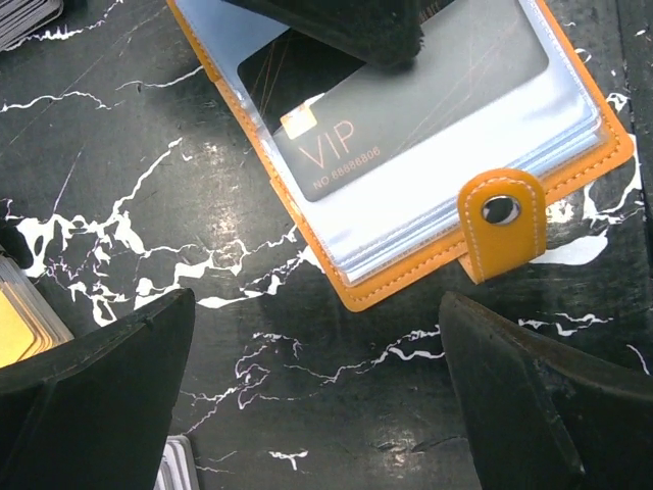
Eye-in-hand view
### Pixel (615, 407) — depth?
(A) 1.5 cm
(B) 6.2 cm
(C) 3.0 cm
(B)

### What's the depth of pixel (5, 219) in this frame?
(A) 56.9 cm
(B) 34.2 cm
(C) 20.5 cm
(C)

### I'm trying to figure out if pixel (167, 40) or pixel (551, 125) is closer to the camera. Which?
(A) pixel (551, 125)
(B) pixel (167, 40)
(A)

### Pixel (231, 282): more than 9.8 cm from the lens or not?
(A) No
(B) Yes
(B)

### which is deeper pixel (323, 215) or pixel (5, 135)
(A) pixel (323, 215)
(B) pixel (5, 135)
(B)

